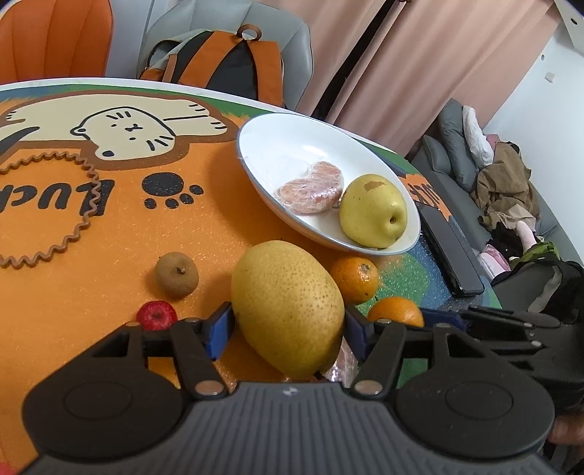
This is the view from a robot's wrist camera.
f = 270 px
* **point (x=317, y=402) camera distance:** 5.5 cm
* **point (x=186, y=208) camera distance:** 20.6 cm
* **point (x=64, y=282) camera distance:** 12.7 cm
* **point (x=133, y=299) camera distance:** 14.5 cm
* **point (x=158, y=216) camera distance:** 19.0 cm
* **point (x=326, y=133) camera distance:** 32.4 cm
